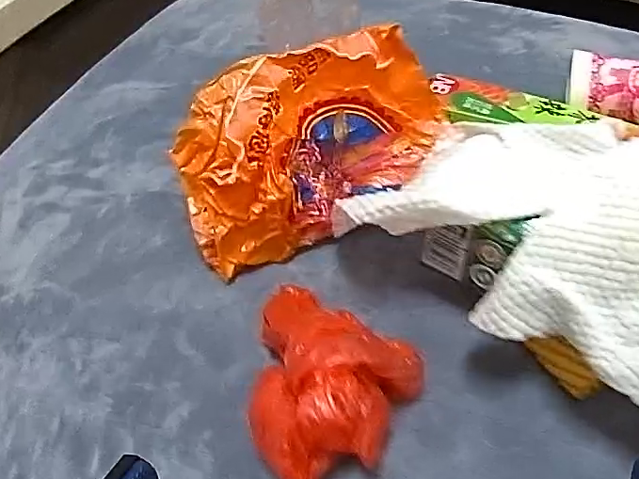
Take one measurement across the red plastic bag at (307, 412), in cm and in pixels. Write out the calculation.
True size ≈ 6.0 cm
Endpoints: (275, 473), (358, 319)
Size in the image = √((358 − 275)² + (473 − 319)²) = 175 px
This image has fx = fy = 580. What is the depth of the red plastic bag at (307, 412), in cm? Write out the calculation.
Distance from the camera = focal length × true size ÷ size in the image = 580 × 6.0 ÷ 175 = 19.9 cm
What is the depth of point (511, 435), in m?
0.215
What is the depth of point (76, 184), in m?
0.313
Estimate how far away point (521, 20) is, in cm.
47.1
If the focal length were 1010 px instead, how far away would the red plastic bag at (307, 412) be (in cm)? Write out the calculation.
Distance from the camera = focal length × true size ÷ size in the image = 1010 × 6.0 ÷ 175 = 34.6 cm
